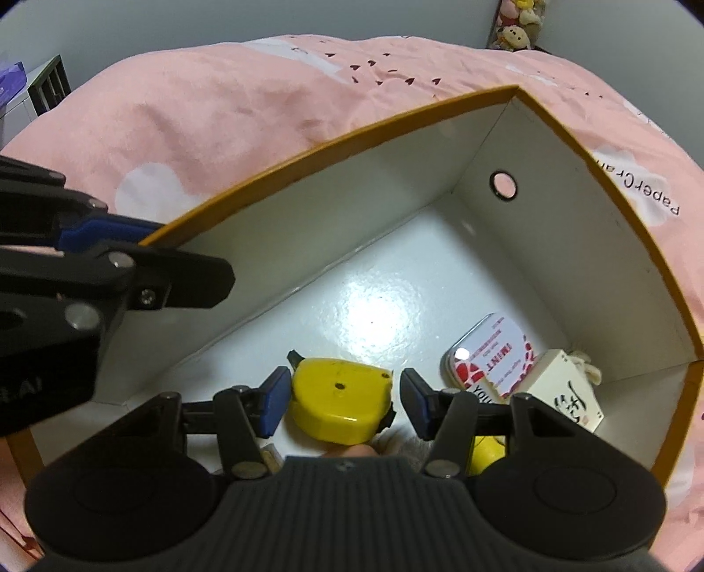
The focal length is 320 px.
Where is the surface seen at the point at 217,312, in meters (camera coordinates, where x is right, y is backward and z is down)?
(-0.069, -0.165, 0.008)

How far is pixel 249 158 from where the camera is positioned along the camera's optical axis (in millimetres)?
217

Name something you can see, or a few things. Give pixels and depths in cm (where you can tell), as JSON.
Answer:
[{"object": "orange cardboard box", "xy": [625, 207]}, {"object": "yellow tape measure", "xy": [339, 405], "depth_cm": 13.4}]

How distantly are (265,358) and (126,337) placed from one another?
88 millimetres

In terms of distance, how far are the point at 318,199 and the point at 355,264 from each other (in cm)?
8.8

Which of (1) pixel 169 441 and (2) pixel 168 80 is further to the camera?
(2) pixel 168 80

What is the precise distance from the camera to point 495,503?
4.4 cm

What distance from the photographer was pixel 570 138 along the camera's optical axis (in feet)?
0.459

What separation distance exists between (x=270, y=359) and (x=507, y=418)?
0.143 metres

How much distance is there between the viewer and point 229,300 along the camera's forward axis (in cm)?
16.4

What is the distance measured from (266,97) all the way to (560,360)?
0.284 metres

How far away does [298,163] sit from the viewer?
0.348 feet

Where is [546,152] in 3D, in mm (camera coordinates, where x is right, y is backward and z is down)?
(121, -161, -88)

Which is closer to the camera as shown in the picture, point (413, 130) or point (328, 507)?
point (328, 507)

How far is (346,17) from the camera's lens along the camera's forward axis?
99.5 cm

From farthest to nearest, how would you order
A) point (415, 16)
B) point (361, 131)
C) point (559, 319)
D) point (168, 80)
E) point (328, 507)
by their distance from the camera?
point (415, 16) > point (559, 319) > point (168, 80) > point (361, 131) > point (328, 507)

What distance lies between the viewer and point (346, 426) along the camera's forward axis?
13.1 cm

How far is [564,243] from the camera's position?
187 millimetres
